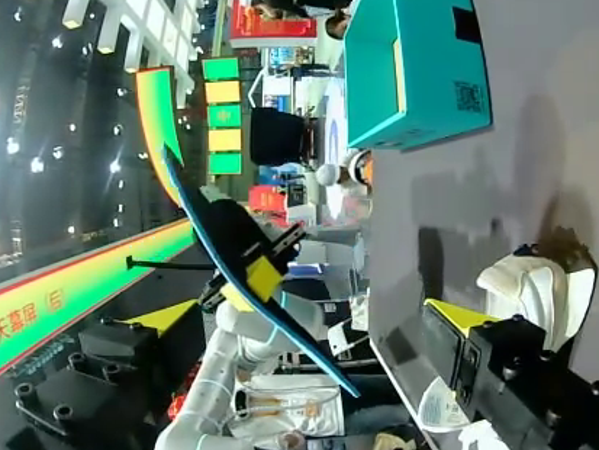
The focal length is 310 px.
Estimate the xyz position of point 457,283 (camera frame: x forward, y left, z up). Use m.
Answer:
(0.474, -0.270, -0.106)

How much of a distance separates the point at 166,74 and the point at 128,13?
6.423 feet

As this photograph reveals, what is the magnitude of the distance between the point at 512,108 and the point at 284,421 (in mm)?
1542

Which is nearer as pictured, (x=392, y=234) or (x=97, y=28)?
(x=392, y=234)

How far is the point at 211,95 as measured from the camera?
7.295m

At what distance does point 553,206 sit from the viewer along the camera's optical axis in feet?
0.832

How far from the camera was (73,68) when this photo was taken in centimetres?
443.2

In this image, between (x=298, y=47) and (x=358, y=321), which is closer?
(x=358, y=321)

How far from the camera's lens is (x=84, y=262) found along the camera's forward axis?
17.280ft

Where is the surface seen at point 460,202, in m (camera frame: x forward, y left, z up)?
(0.463, -0.268, 0.033)

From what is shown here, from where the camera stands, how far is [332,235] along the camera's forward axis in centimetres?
418.9

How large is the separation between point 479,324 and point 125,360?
10.1 cm

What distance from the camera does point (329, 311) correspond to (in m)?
2.790

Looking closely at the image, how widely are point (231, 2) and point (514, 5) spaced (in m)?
8.328

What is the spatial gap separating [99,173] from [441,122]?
7309 millimetres

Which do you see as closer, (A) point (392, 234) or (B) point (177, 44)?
(A) point (392, 234)

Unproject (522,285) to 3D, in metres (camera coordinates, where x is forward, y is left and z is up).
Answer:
(0.206, -0.186, -0.056)

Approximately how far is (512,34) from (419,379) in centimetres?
68.4

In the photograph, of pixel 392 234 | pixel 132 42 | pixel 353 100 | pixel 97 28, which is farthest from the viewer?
pixel 132 42

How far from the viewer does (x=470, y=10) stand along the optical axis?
0.329 m

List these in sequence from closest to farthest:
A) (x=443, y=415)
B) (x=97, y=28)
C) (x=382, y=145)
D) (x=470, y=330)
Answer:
(x=470, y=330) < (x=443, y=415) < (x=382, y=145) < (x=97, y=28)

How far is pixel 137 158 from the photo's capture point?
7.010 meters

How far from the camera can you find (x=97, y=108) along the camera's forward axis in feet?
17.824
